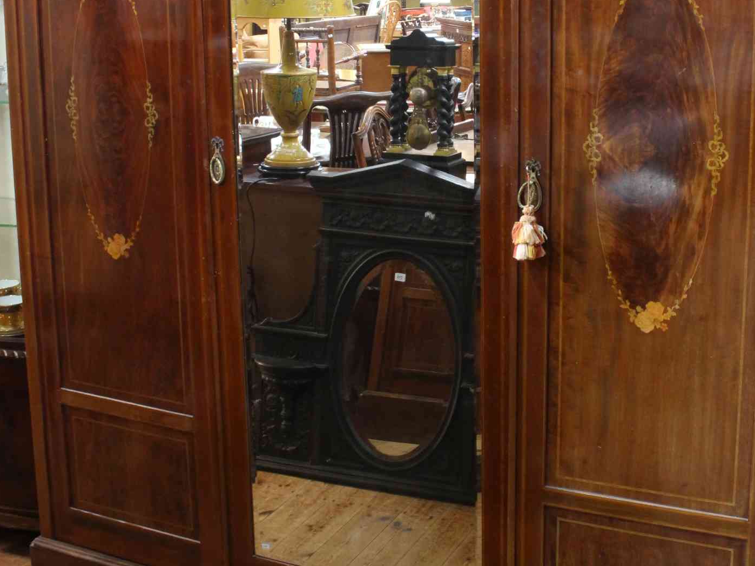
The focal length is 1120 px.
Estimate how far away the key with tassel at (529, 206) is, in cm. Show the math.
Endpoints: (527, 160), (536, 260)
Physical size ≈ 17.6 cm
Size in the image = sqrt((536 - 527)^2 + (260 - 160)^2) = 100 px
Distance = focal length * physical size / size in the image = 1120 * 17.6 / 100 = 197.1 cm
